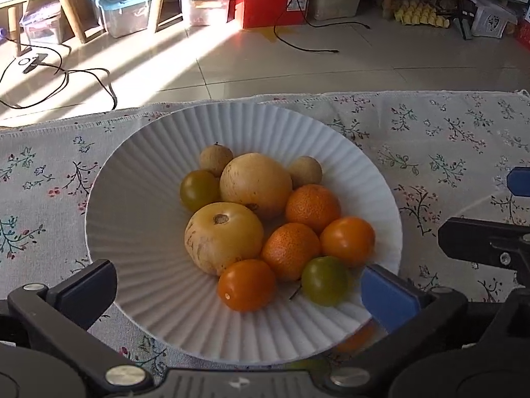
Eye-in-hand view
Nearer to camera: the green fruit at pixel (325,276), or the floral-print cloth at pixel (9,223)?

The green fruit.

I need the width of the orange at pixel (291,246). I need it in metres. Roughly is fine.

About 0.03m.

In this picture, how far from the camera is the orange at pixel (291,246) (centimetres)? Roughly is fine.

About 22cm.

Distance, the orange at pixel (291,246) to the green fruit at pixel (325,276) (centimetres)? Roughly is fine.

About 3cm.

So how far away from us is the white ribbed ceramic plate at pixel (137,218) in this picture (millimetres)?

About 249mm.

